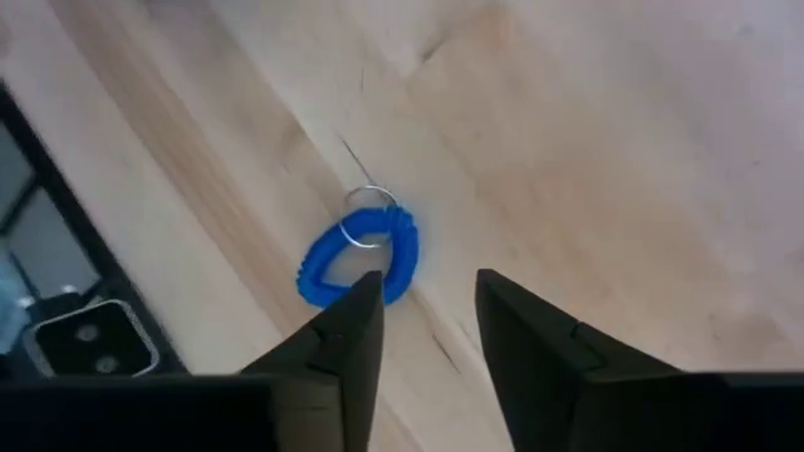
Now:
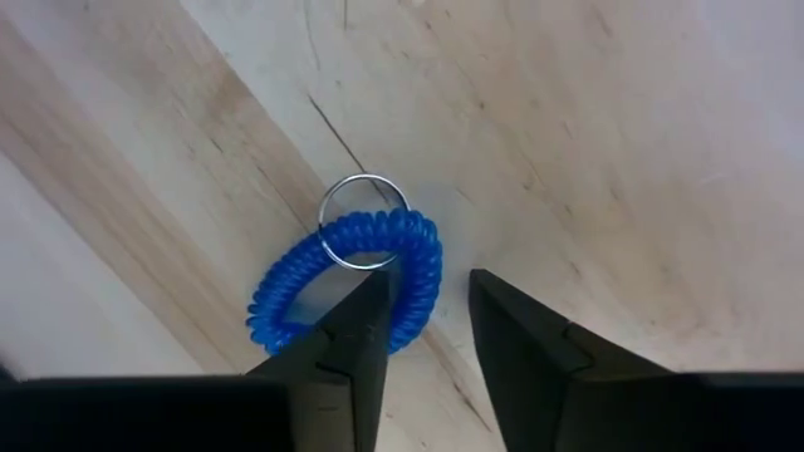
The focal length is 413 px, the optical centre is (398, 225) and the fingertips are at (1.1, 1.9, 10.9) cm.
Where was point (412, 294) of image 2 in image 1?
[400, 263]
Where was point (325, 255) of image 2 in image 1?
[344, 238]
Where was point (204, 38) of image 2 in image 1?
[280, 102]
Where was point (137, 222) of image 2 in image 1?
[233, 213]
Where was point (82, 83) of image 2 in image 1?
[210, 127]
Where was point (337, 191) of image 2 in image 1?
[353, 195]
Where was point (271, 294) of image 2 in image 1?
[312, 263]
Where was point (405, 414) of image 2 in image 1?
[401, 359]
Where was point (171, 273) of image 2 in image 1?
[250, 246]
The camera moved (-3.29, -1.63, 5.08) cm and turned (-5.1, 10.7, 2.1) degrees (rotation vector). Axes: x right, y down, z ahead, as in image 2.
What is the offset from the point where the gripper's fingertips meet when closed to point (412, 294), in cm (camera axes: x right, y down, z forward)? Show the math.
Same point in image 1: (400, 263)
Lens distortion: small
Corrected for the turn = (400, 263) rotated by (5.1, -10.7, -2.1) degrees = (323, 228)
Disparity in x = 323 - 412 = -89 px
Pixels from centre = 323 - 398 = -75 px
Depth = (focal length × move right - pixels from centre × move ahead) / disparity = (413 × (-3.29) - (-75) × 5.08) / (-89) = (-1358.77 - (-381)) / (-89) = -977.77 / (-89) = 11.0 cm
Right of the camera = (x - centre x) × depth / focal length = (412 - 398) × 11.0 / 413 = 0.4 cm
Down from the camera = (y - centre y) × depth / focal length = (294 - 225) × 11.0 / 413 = 1.8 cm
Offset = (right, down, depth) - fingertips = (0.4, 1.8, 11.0) - (1.1, 1.9, 10.9) = (-0.7, -0.1, 0.1) cm
Is that point where the fingertips would close? yes
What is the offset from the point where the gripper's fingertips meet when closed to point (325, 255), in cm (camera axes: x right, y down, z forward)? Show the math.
Same point in image 1: (344, 238)
Lens distortion: small
Corrected for the turn = (344, 238) rotated by (5.1, -10.7, -2.1) degrees = (262, 204)
Disparity in x = 262 - 325 = -63 px
Pixels from centre = 262 - 398 = -136 px
Depth = (focal length × move right - pixels from centre × move ahead) / disparity = (413 × (-3.29) - (-136) × 5.08) / (-63) = (-1358.77 - (-690.88)) / (-63) = -667.89 / (-63) = 10.6 cm
Right of the camera = (x - centre x) × depth / focal length = (325 - 398) × 10.6 / 413 = -1.9 cm
Down from the camera = (y - centre y) × depth / focal length = (255 - 225) × 10.6 / 413 = 0.8 cm
Offset = (right, down, depth) - fingertips = (-1.9, 0.8, 10.6) - (1.1, 1.9, 10.9) = (-3.0, -1.1, -0.3) cm
Is that point where the fingertips would close? maybe
